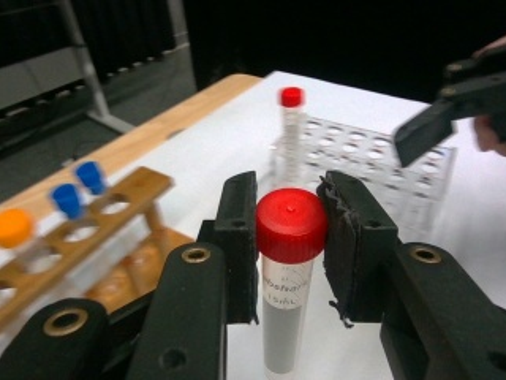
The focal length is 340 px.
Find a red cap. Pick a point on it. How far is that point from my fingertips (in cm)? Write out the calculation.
Where the fingertips would meet: pixel (286, 213), depth ≈ 11.4 cm
Red cap: pixel (291, 225), depth ≈ 8.9 cm
Ahead = object depth - fingertip depth = 8.9 - 11.4 = -2.5 cm
Right of the fingertips ≈ -0.1 cm
Down from the fingertips ≈ 0.2 cm
Straight-line distance = √(ahead² + right² + down²) = √((-2.5)² + (-0.1)² + 0.2²) = 2.5 cm
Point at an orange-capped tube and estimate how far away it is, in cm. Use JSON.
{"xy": [11, 228], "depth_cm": 18.1}
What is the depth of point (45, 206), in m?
0.412
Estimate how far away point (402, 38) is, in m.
0.952
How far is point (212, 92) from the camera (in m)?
0.642
